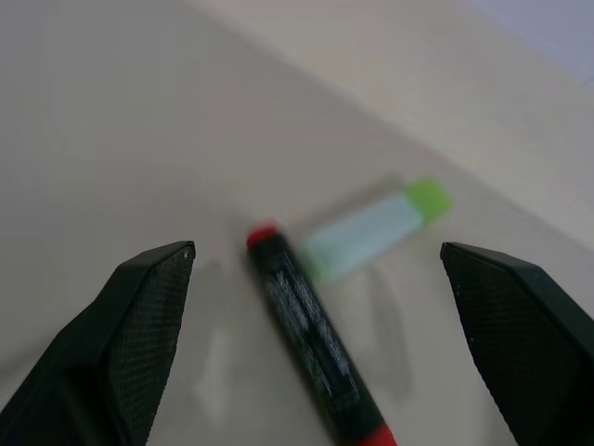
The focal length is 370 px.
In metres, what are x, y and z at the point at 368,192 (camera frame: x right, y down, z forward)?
(0.035, -0.016, 0.181)

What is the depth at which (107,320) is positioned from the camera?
62 mm

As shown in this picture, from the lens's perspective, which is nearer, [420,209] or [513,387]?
[513,387]

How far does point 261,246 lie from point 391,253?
6.2 centimetres

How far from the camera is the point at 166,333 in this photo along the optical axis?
0.266ft

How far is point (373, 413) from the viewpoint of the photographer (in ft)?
0.409

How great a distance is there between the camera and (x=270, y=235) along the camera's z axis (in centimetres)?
14.4

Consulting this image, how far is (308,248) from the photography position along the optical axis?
0.153m

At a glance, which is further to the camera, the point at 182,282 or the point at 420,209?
the point at 420,209

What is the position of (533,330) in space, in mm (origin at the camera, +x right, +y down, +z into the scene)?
(44, 20, 67)

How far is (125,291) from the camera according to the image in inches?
2.65

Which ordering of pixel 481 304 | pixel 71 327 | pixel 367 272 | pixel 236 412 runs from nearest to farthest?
pixel 71 327
pixel 481 304
pixel 236 412
pixel 367 272

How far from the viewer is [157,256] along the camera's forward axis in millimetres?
82

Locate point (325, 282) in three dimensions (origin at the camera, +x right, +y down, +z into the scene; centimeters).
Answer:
(1.2, 2.4, 14.9)

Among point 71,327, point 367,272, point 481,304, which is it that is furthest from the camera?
point 367,272

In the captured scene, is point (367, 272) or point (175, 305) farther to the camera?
point (367, 272)

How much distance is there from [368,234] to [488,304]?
0.088 m

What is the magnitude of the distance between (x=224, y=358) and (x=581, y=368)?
0.098 metres

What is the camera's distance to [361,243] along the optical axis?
6.42 inches

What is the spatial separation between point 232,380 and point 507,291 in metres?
0.088

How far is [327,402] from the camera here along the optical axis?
0.409 ft

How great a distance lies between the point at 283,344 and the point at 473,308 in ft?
0.231
